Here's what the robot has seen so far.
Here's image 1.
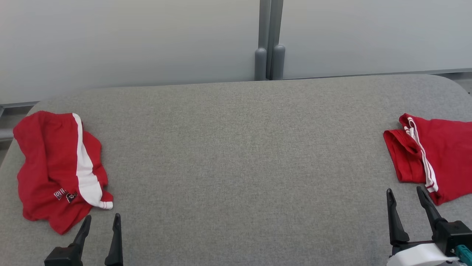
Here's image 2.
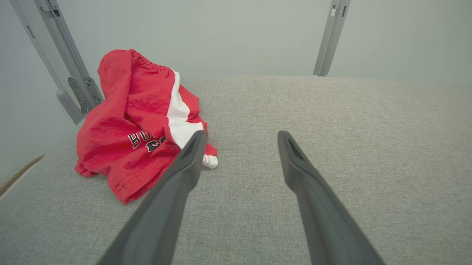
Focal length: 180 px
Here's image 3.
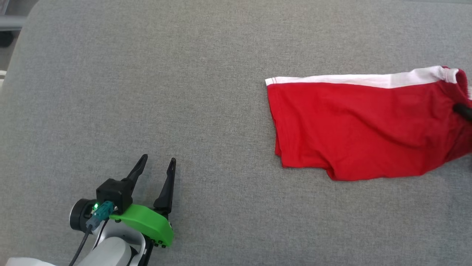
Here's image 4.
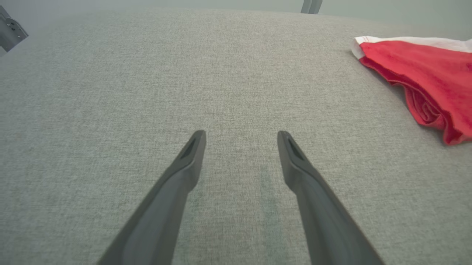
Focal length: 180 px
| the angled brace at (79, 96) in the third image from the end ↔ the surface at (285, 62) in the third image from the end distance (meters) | 0.81 |
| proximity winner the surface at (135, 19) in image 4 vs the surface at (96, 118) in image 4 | surface at (96, 118) in image 4 |
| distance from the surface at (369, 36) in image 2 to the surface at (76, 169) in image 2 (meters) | 0.87 |
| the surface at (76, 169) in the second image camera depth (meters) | 0.20 |
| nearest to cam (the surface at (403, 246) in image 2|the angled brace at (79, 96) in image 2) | surface at (403, 246) in image 2 |
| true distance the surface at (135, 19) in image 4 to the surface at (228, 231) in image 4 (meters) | 0.29 |
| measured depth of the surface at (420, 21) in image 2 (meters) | 0.60 |
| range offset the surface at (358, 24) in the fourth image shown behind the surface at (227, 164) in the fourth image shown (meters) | 0.14 |
